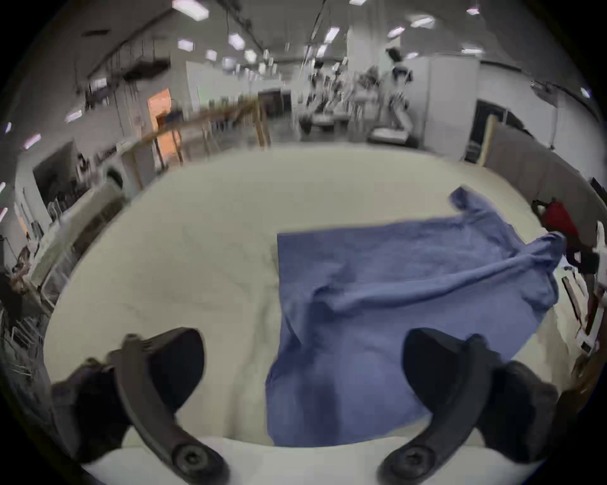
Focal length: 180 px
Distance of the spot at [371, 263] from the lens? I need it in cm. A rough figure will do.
25cm or so.
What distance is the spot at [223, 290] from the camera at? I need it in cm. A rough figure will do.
The camera is 24cm from the spot at [223, 290].
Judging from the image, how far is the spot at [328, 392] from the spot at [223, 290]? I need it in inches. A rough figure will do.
Looks like 8in.
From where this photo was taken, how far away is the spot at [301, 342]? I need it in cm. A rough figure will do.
Maybe 17cm.
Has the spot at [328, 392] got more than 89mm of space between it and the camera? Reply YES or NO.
YES
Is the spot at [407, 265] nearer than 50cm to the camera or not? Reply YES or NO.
YES
